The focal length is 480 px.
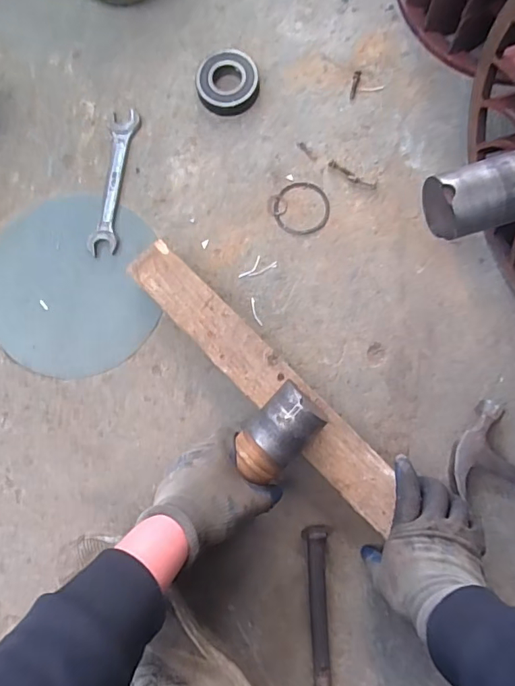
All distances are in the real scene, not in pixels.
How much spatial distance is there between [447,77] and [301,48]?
0.688 ft

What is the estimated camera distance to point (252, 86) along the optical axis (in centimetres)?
65.9

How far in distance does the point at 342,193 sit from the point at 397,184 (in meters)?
0.075

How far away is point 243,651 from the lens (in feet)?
1.858

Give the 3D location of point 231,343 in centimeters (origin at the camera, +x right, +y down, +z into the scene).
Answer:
(-3.1, 0.0, 57.7)

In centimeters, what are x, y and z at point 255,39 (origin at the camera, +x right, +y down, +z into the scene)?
(-0.2, -43.9, 68.7)

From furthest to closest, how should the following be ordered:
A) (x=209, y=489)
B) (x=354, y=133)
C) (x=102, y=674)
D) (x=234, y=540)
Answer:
(x=354, y=133), (x=234, y=540), (x=209, y=489), (x=102, y=674)

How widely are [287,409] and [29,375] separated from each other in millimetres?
360

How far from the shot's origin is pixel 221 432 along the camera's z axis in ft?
1.733

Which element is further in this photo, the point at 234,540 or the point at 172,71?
the point at 172,71

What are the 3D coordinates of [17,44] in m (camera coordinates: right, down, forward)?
(-0.361, -0.450, 0.717)

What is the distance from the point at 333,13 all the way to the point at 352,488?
661mm

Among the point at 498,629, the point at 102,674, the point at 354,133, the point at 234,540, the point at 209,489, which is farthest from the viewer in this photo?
the point at 354,133

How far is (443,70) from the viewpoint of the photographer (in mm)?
665

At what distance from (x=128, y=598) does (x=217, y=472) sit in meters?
0.143

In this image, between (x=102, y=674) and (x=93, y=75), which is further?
(x=93, y=75)

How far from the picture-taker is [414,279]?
62.7 cm

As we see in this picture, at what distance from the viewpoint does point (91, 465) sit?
24.01 inches

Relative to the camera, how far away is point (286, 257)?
64.0 centimetres

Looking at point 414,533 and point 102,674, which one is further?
point 414,533

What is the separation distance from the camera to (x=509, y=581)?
0.570m

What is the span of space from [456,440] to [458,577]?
0.575 ft

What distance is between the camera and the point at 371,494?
1.788 feet
